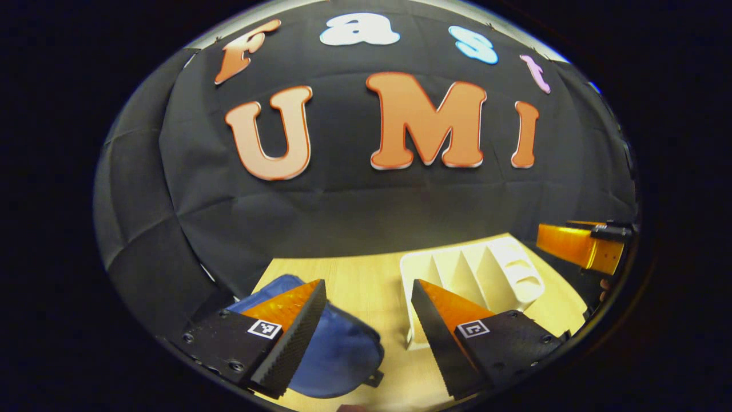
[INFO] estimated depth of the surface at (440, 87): 37.8 cm
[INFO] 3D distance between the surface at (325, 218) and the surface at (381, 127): 38.9 cm
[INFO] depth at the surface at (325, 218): 63.5 cm
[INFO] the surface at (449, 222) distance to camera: 68.1 cm
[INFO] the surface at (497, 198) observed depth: 63.0 cm
